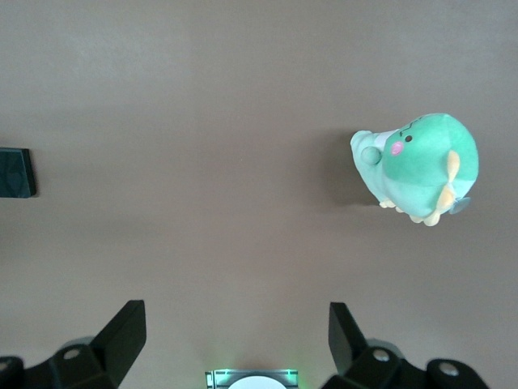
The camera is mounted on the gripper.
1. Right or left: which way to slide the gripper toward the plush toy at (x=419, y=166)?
right
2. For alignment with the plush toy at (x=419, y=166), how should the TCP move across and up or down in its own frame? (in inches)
right: 7.5, up: 2.8
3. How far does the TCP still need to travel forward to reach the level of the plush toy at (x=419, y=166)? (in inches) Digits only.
7.7
